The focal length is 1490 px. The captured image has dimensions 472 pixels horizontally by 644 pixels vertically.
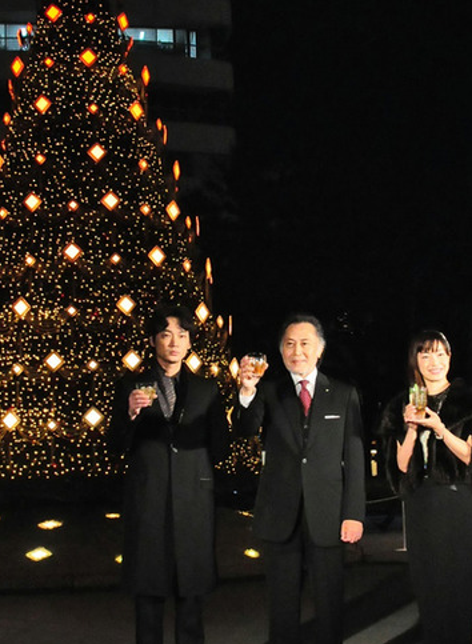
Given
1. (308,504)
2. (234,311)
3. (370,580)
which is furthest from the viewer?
(234,311)

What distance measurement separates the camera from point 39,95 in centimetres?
1595

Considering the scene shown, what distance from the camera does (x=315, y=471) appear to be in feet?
24.1

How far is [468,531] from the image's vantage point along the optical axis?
723 cm

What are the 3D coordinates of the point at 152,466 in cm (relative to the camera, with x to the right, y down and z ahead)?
(-42, 73, 756)

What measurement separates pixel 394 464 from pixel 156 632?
1.46 m

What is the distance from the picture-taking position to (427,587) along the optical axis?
7246 millimetres

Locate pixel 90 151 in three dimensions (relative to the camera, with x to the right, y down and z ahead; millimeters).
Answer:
(-1532, -1791, 15642)

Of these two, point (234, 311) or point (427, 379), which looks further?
point (234, 311)

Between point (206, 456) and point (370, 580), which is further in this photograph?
point (370, 580)

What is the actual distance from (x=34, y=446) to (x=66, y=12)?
4790mm

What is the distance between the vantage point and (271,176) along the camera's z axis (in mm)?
37512

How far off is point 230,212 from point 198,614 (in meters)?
31.6

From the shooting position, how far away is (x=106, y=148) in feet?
51.7

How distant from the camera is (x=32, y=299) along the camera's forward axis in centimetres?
1535

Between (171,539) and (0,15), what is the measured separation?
198 ft

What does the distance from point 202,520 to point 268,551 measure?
0.39 metres

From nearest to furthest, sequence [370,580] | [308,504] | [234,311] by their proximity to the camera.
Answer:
[308,504], [370,580], [234,311]

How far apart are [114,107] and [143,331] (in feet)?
8.04

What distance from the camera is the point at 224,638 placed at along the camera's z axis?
10.6m

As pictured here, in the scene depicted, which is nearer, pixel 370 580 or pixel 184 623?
pixel 184 623

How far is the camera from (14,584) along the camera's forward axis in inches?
551

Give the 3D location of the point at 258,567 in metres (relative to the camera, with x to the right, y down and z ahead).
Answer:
(0.21, 2.38, 14.54)
